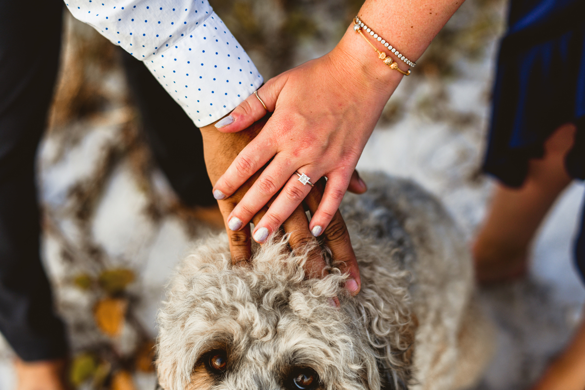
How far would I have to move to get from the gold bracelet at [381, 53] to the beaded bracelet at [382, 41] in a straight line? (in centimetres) Roughly 0.9 cm
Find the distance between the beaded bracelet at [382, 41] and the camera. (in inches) Roughly 15.2 in
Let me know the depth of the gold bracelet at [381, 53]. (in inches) Roughly 15.3 in
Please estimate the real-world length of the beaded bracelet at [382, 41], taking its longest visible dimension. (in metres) Roughly 0.059 m
